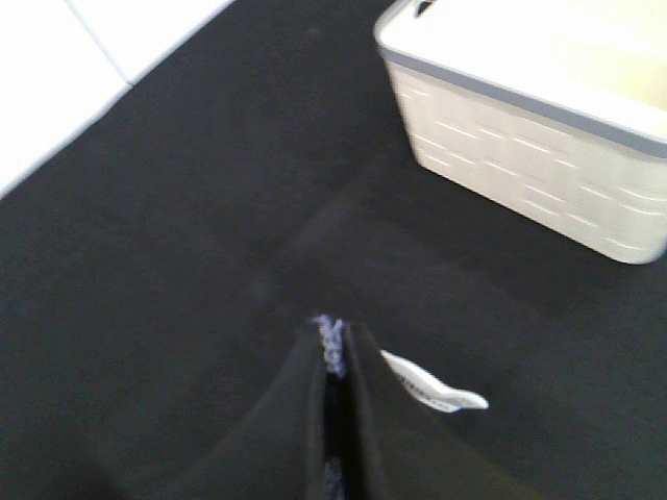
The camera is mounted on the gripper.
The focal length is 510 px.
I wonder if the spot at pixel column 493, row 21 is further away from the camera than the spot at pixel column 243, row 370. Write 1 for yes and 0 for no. 1
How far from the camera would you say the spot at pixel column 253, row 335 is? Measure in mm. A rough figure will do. Around 625 mm.
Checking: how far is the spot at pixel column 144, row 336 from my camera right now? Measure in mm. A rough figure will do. Around 670 mm.
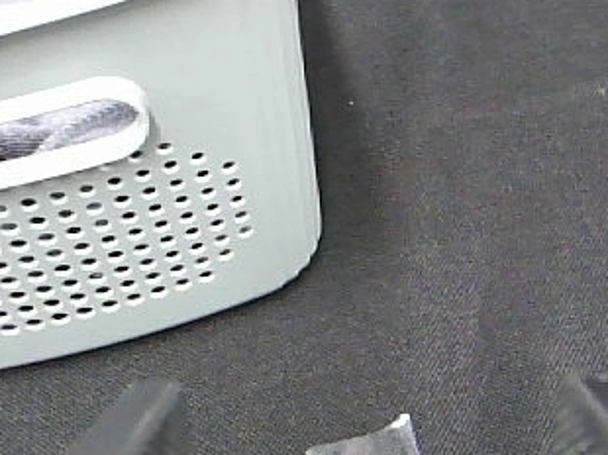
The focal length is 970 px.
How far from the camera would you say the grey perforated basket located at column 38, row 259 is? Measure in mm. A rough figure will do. Around 373 mm.
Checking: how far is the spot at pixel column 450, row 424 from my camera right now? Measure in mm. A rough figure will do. Around 392 mm.
